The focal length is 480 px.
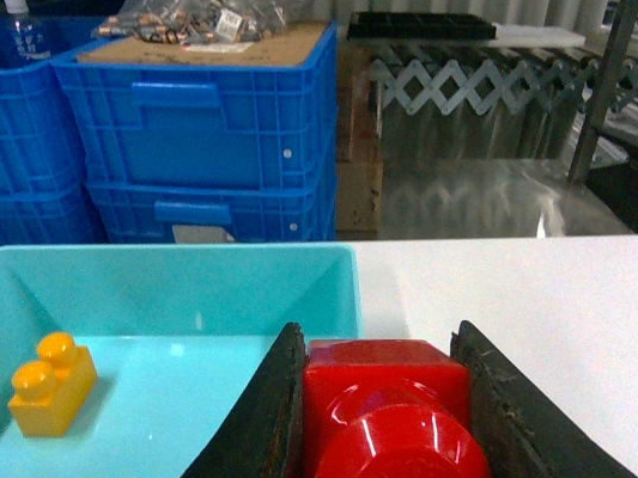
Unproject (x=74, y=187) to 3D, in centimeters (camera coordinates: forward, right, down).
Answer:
(65.6, -32.9, -7.0)

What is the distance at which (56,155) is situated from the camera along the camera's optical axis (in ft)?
2.052

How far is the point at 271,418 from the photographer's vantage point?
0.072 metres

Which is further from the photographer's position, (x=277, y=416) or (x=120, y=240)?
(x=120, y=240)

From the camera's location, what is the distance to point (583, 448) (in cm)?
6.3

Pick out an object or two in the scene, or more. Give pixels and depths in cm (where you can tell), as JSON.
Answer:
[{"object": "folding lattice gate", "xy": [480, 84], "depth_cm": 149.3}, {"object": "blue box", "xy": [181, 269]}, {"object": "steel shelf", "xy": [607, 61], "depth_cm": 119.4}, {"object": "red block", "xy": [387, 424], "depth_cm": 7.0}]

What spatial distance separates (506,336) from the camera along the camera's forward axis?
475mm

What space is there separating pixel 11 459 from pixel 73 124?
437 mm

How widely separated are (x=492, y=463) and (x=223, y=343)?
407mm

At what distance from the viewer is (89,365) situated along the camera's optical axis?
405 millimetres

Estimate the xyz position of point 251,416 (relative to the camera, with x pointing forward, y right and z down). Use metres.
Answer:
(0.073, -0.010, 0.027)

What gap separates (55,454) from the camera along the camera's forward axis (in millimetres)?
358

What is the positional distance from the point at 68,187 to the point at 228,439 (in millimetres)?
668

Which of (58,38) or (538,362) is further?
(58,38)

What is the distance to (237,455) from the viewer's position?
0.216 ft

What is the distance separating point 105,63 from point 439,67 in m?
1.087

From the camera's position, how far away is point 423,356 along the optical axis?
0.091 meters

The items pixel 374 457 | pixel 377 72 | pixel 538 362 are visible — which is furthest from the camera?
pixel 377 72
